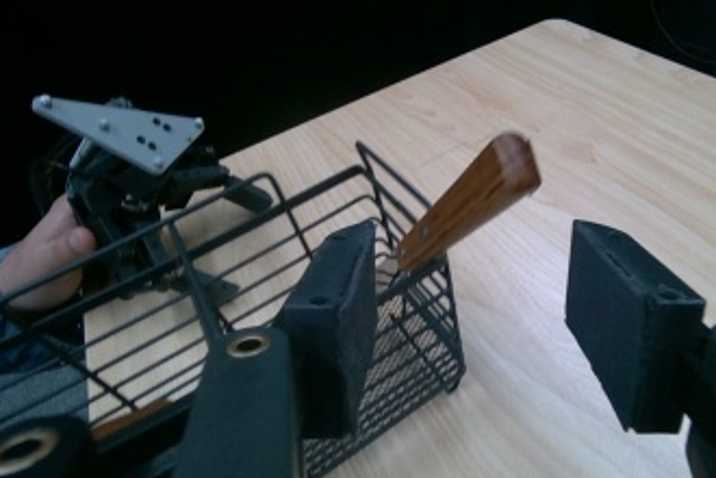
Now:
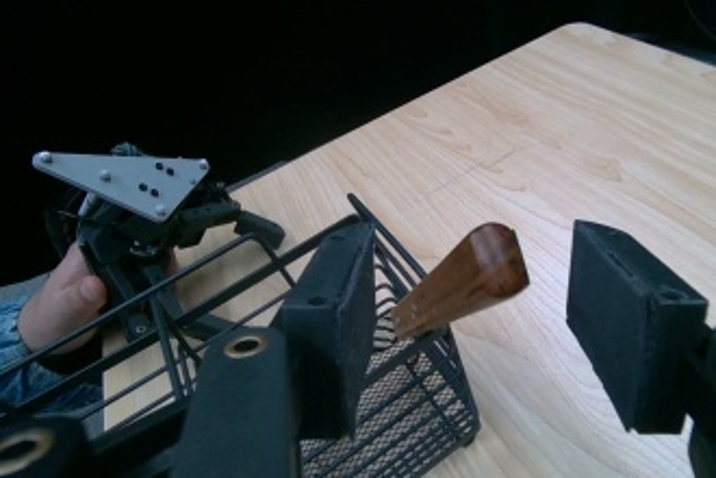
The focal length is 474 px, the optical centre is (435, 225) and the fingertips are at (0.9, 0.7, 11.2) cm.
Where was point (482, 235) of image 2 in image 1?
[502, 142]
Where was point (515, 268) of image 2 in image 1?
[531, 167]
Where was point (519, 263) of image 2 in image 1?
[534, 165]
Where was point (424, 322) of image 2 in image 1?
[434, 242]
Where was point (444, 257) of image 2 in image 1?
[462, 173]
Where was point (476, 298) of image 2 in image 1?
[496, 195]
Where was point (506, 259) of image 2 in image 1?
[523, 160]
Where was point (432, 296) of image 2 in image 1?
[447, 212]
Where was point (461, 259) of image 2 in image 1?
[482, 166]
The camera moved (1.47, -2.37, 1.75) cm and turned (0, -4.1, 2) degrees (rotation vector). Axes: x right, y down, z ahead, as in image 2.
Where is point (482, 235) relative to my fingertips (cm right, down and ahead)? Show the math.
Match in image 1: (502, 142)
Lens distortion: small
Corrected for the turn = (502, 142) rotated by (0, 4.1, -2) degrees = (534, 138)
Shift in y = 138 − 235 = -97 px
Pixels from centre = 138 − 225 = -87 px
Depth = (focal length × move down − pixels from centre × move ahead) / shift = (474 × (-2.37) − (-87) × 1.75) / (-97) = (-1123.38 − (-152.25)) / (-97) = -971.13 / (-97) = 10.0 cm
Right of the camera = (x − centre x) × depth / focal length = (482 − 435) × 10.0 / 474 = 1.0 cm
Down from the camera = (y − centre y) × depth / focal length = (235 − 225) × 10.0 / 474 = 0.2 cm
From the fingertips = (right, down, depth) − fingertips = (1.0, 0.2, 10.0) − (0.9, 0.7, 11.2) = (0.1, -0.5, -1.2) cm
Between the fingers? yes
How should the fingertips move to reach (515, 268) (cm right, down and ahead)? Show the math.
Match in image 1: (531, 167)
Lens distortion: small
Corrected for the turn = (531, 167) rotated by (0, 4.1, -2) degrees = (565, 162)
Shift in y = 162 − 268 = -106 px
Pixels from centre = 162 − 225 = -63 px
Depth = (focal length × move down − pixels from centre × move ahead) / shift = (474 × (-2.37) − (-63) × 1.75) / (-106) = (-1123.38 − (-110.25)) / (-106) = -1013.13 / (-106) = 9.6 cm
Right of the camera = (x − centre x) × depth / focal length = (515 − 435) × 9.6 / 474 = 1.6 cm
Down from the camera = (y − centre y) × depth / focal length = (268 − 225) × 9.6 / 474 = 0.9 cm
From the fingertips = (right, down, depth) − fingertips = (1.6, 0.9, 9.6) − (0.9, 0.7, 11.2) = (0.7, 0.2, -1.6) cm
Between the fingers? yes
